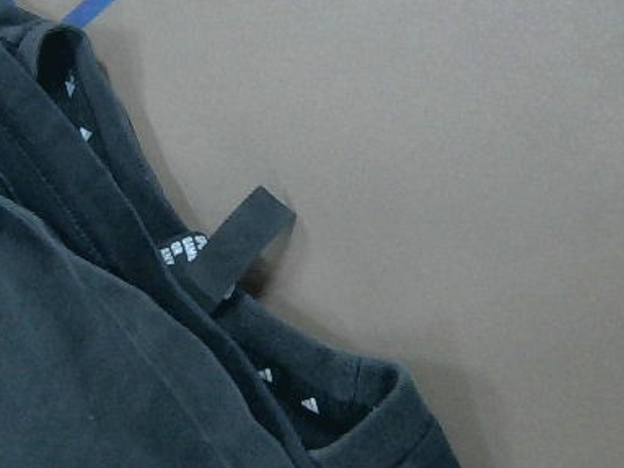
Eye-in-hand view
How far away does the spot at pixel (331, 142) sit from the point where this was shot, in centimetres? 24.9
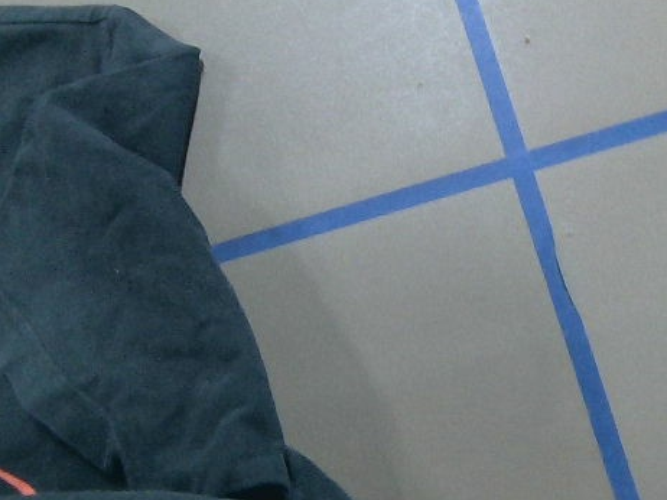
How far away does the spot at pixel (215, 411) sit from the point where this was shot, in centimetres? 27.6
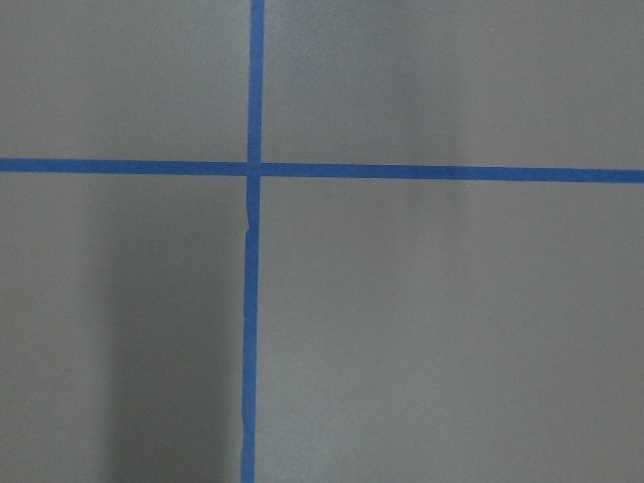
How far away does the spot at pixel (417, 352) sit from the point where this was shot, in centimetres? 34.2
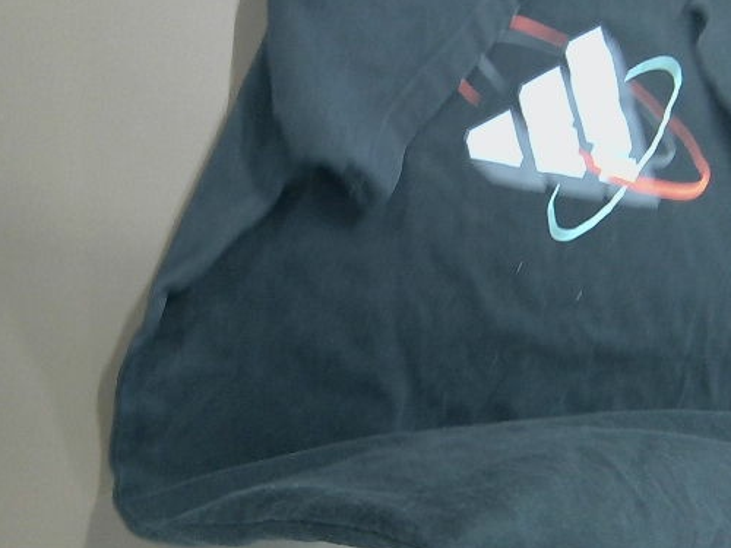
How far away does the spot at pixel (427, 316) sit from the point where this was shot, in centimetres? 38.9
